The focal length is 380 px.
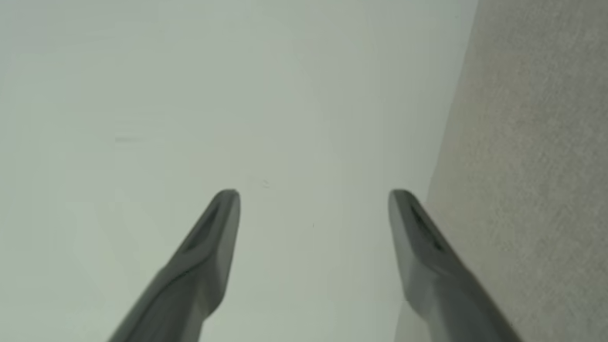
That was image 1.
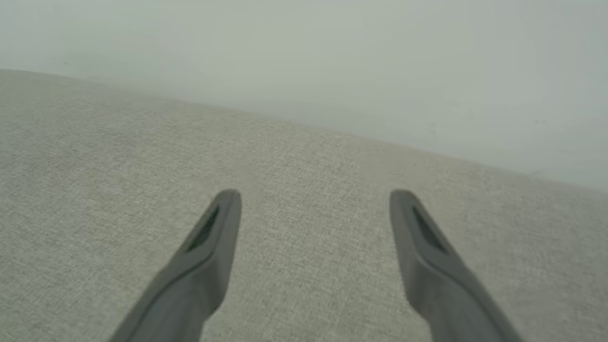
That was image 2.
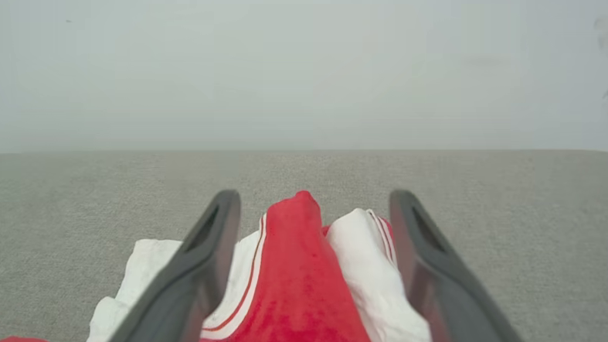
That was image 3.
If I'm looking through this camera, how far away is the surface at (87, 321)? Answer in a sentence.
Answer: The range from the camera to the surface at (87, 321) is 26.8cm.
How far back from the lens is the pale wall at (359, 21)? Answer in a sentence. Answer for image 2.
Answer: The estimated depth of the pale wall at (359, 21) from the camera is 42.6cm.
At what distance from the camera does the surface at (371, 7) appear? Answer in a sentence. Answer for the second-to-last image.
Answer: The distance from the camera to the surface at (371, 7) is 41.4cm.
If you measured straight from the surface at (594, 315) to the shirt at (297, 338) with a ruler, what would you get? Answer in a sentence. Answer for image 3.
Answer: The surface at (594, 315) and the shirt at (297, 338) are 19.9cm apart.
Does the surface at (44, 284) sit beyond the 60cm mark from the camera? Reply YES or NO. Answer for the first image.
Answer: YES.
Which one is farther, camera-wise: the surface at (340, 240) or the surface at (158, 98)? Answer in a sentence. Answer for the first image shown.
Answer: Out of the surface at (340, 240) and the surface at (158, 98), the one further from the camera is the surface at (340, 240).
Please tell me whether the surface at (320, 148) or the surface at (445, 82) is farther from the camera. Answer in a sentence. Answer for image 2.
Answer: Looking at the surface at (320, 148) and the surface at (445, 82), the one further back is the surface at (445, 82).
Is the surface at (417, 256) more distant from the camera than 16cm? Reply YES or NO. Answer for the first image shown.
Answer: NO.
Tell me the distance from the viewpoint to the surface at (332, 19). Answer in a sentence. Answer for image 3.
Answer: The surface at (332, 19) appears at a camera distance of 55.7cm.
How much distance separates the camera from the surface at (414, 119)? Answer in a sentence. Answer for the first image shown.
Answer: Measured from the camera, the surface at (414, 119) is 62.1cm away.
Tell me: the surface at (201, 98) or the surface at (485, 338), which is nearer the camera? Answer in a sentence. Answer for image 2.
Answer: Of the surface at (201, 98) and the surface at (485, 338), the camera is closer to the surface at (485, 338).
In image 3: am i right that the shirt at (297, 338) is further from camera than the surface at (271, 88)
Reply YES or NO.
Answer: NO.
